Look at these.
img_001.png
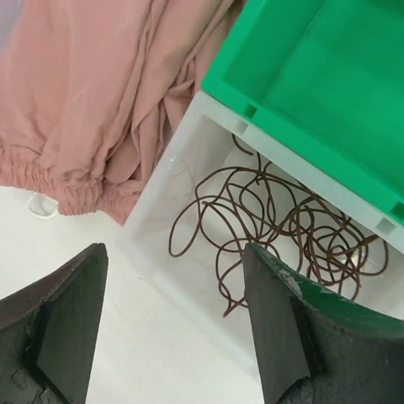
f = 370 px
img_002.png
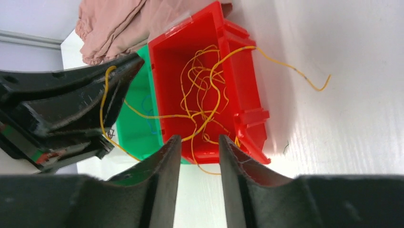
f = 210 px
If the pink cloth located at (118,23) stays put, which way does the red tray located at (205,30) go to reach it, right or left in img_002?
left
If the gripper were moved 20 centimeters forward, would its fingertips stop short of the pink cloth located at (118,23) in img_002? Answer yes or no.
yes
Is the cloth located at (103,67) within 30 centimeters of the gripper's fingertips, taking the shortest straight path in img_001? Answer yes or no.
yes
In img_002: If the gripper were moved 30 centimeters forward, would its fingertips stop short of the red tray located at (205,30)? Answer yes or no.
no
